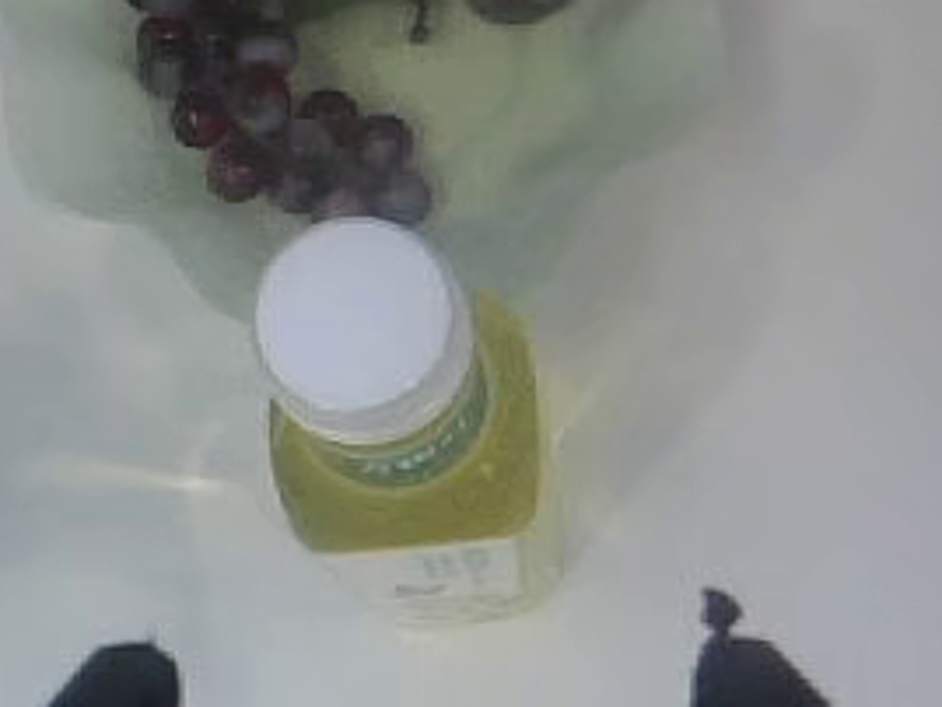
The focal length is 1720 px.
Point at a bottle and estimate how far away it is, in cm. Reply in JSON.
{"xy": [407, 425], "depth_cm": 32.4}
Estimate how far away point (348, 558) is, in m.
0.391
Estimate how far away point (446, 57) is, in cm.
55.6
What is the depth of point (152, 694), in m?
0.109
